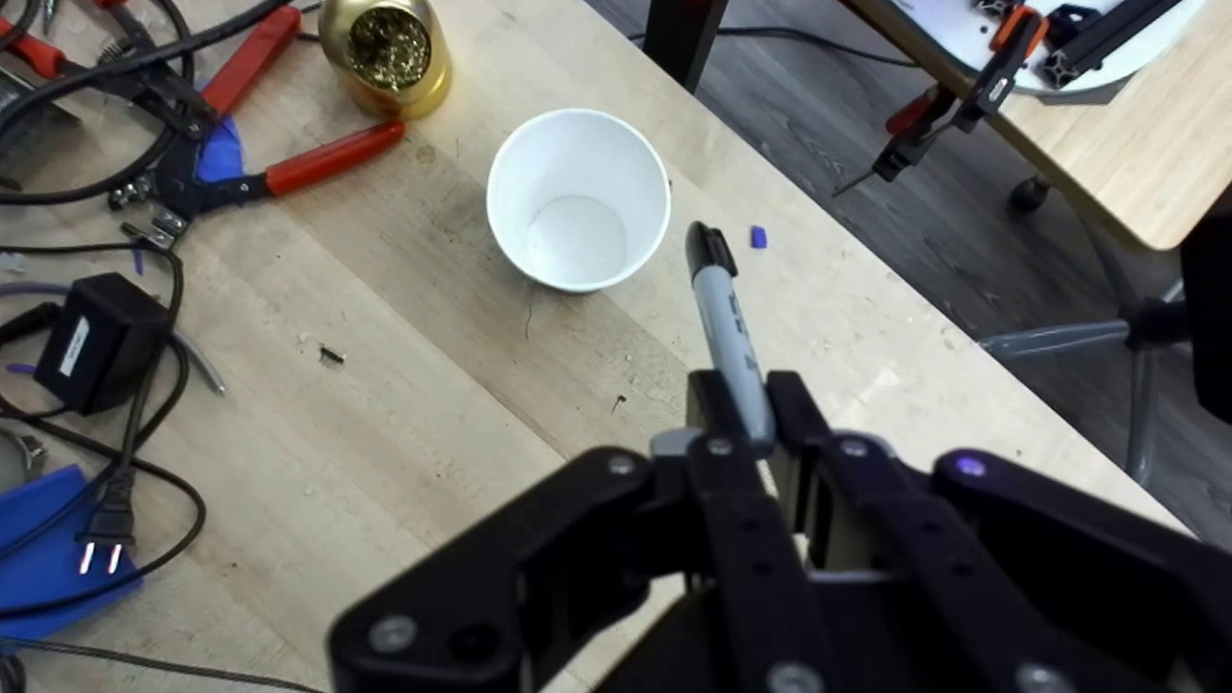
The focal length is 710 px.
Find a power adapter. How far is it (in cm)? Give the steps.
Pixel: (97, 341)
Edge pixels: (73, 410), (134, 283)
Apparent size = sqrt((134 - 73)**2 + (410 - 283)**2) = 141 px
True size ~ 7.6 cm
Depth = focal length * true size / apparent size = 710 * 7.6 / 141 = 38.3 cm
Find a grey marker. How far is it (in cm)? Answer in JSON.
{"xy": [728, 322], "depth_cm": 17.7}
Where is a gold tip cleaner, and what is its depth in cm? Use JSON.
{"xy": [390, 58], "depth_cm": 39.5}
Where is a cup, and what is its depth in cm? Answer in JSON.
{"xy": [577, 217], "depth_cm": 44.5}
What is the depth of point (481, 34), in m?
0.45
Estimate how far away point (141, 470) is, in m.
0.41
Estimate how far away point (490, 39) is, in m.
0.45
